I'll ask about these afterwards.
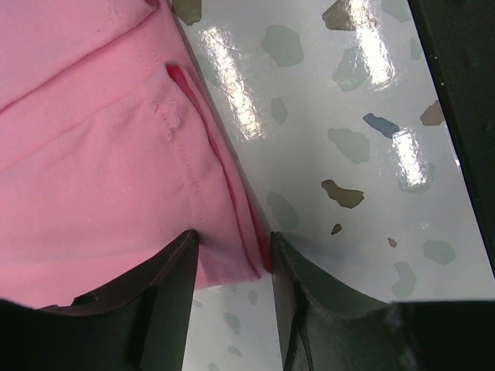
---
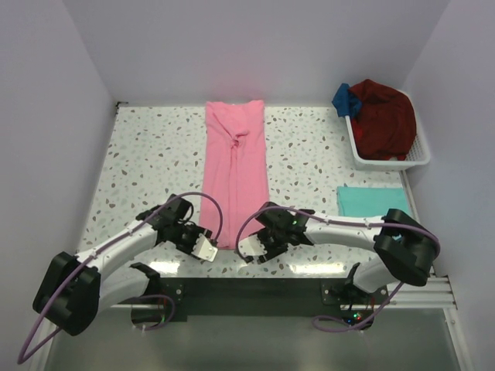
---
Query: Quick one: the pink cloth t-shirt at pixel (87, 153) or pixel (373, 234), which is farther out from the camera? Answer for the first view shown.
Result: pink cloth t-shirt at pixel (87, 153)
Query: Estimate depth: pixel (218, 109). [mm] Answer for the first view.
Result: 142
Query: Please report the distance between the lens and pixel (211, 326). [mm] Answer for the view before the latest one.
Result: 172
